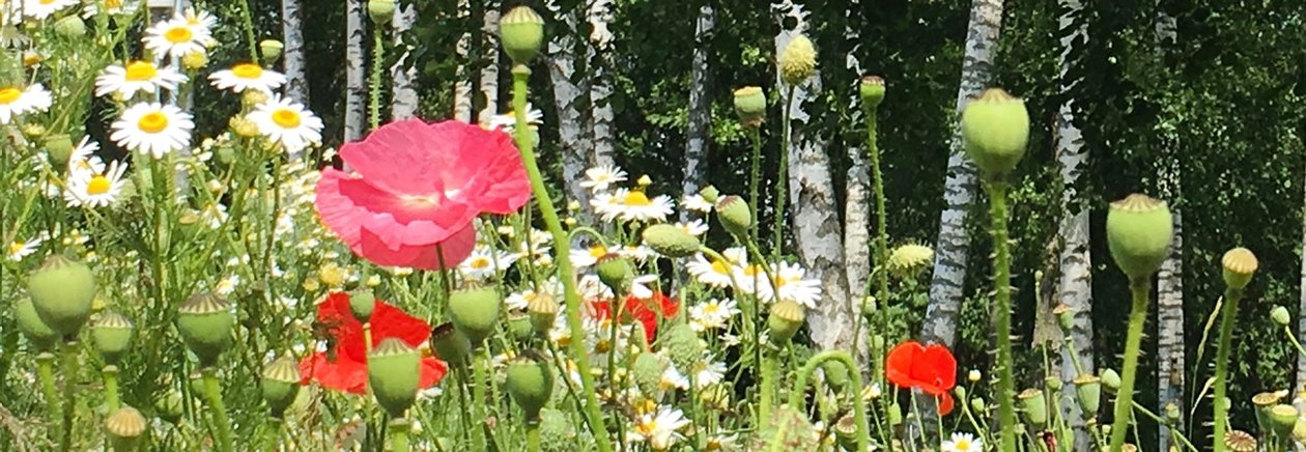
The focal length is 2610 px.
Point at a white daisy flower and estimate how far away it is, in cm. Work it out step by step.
Pixel: (153, 129)
Edge pixels: (114, 129), (194, 129)
Size in the image = 194 - 114 = 80 px
Real size: about 4.5 cm
Depth = focal length * real size / size in the image = 2610 * 4.5 / 80 = 146.8 cm
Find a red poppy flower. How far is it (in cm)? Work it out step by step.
Pixel: (420, 192)
Edge pixels: (320, 216), (523, 166)
Size in the image = sqrt((523 - 320)^2 + (216 - 166)^2) = 209 px
Real size: about 9.1 cm
Depth = focal length * real size / size in the image = 2610 * 9.1 / 209 = 113.6 cm
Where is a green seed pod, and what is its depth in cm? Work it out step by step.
Pixel: (995, 132)
Edge pixels: (994, 88), (997, 179)
Size in the image = sqrt((997 - 994)^2 + (179 - 88)^2) = 91 px
Real size: about 3.2 cm
Depth = focal length * real size / size in the image = 2610 * 3.2 / 91 = 91.8 cm
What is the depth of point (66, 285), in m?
1.012
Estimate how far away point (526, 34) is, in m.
1.041
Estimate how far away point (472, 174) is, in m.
1.121
